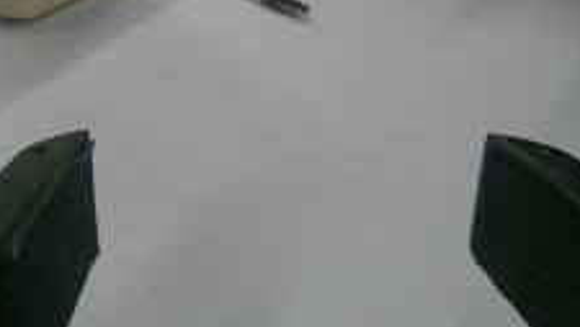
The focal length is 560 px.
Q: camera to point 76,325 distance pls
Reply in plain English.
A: Around 6.6 in.
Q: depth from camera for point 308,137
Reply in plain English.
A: Approximately 9.5 in.
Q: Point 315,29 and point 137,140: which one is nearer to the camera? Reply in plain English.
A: That would be point 137,140.
